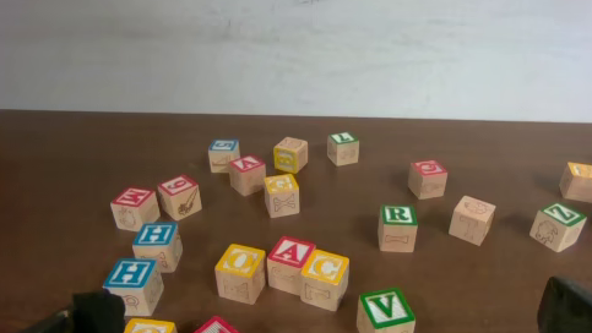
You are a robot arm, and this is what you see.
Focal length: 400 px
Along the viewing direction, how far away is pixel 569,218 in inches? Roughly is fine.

14 in

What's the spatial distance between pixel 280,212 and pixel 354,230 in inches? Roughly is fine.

3 in

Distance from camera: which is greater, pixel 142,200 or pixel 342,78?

Pixel 342,78

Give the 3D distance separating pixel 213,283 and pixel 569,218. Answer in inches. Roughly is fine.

13 in

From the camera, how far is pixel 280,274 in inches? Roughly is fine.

12 in

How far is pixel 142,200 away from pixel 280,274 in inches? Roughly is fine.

6 in

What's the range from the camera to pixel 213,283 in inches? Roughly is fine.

13 in

